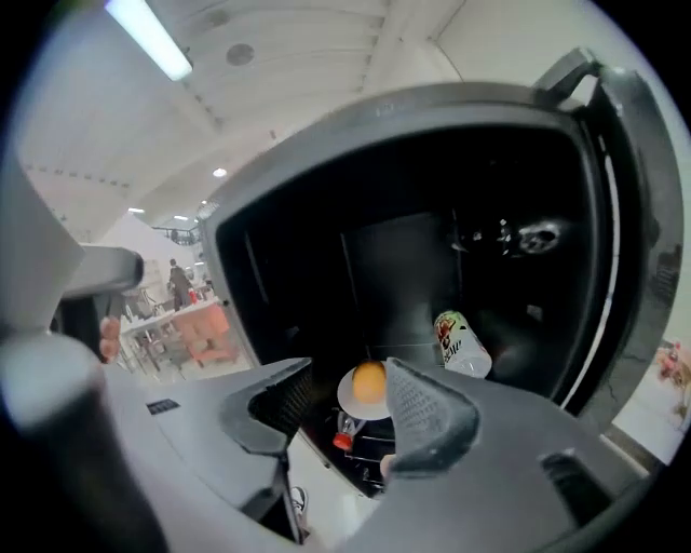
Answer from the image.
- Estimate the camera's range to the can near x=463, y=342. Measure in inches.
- 10.7 in
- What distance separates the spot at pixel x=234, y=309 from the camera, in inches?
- 6.8 in
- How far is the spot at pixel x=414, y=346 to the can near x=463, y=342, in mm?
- 196 mm
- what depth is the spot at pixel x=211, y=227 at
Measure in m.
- 0.155 m
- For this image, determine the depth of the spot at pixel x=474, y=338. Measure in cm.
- 27.6 cm
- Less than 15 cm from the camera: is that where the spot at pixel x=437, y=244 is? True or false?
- False
